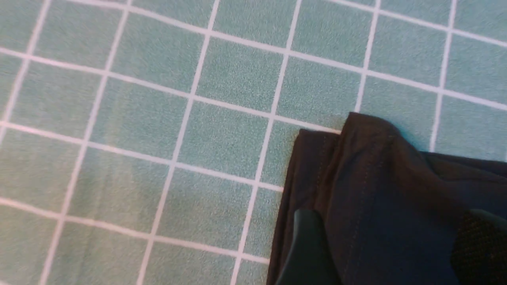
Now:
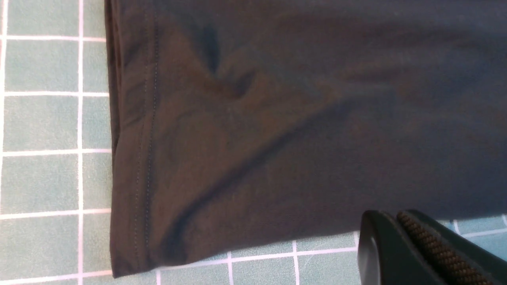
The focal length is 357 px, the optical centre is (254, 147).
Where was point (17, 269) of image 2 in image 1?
out of view
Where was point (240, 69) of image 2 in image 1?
out of view
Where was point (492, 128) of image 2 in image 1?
out of view
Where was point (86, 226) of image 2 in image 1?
out of view
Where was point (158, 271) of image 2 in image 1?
out of view
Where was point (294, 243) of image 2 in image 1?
out of view
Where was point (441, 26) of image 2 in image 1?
out of view
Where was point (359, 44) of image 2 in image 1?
out of view
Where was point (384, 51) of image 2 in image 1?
out of view
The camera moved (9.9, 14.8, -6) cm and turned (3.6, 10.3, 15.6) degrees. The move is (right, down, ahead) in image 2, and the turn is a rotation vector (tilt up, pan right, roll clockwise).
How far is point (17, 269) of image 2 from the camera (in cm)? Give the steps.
In image 1: out of view, so can't triangulate
Depth by eye ≈ 22.0 cm
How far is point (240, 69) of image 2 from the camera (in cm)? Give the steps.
In image 1: out of view, so can't triangulate
Depth by eye ≈ 27.1 cm
